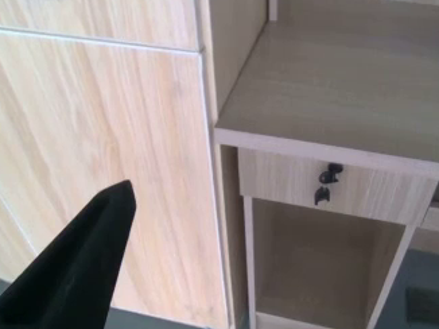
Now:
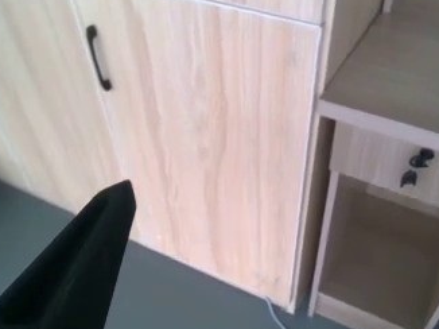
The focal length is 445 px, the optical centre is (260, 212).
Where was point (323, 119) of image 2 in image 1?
[224, 147]
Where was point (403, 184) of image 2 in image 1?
[317, 200]
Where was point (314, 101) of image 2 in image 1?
[210, 130]
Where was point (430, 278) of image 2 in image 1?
[363, 275]
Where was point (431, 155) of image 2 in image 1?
[340, 169]
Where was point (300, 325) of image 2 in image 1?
out of view
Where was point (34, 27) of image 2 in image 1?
out of view
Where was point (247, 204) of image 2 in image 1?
[162, 241]
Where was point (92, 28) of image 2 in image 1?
out of view
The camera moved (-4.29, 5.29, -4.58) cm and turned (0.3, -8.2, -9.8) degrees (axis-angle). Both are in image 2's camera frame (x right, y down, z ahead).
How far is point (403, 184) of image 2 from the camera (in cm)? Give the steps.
In image 1: (317, 200)
Lens distortion: small
With the camera's turn undone = (317, 200) rotated by (-0.3, 8.2, 9.8) degrees = (384, 218)
Disparity in y = 218 − 184 = 34 px
Pixels from centre = 218 − 212 = 6 px
Depth = (focal length × move down − pixels from centre × move ahead) ÷ disparity = (445 × 5.29 − 6 × (-4.58)) ÷ 34 = (2354.05 − (-27.48)) ÷ 34 = 2381.53 ÷ 34 = 70.0 cm
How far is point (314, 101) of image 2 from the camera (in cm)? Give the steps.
In image 1: (210, 130)
Lens distortion: small
With the camera's turn undone = (210, 130) rotated by (-0.3, 8.2, 9.8) degrees = (288, 131)
Disparity in y = 131 − 101 = 30 px
Pixels from centre = 131 − 212 = -81 px
Depth = (focal length × move down − pixels from centre × move ahead) ÷ disparity = (445 × 5.29 − (-81) × (-4.58)) ÷ 30 = (2354.05 − 370.98) ÷ 30 = 1983.07 ÷ 30 = 66.1 cm
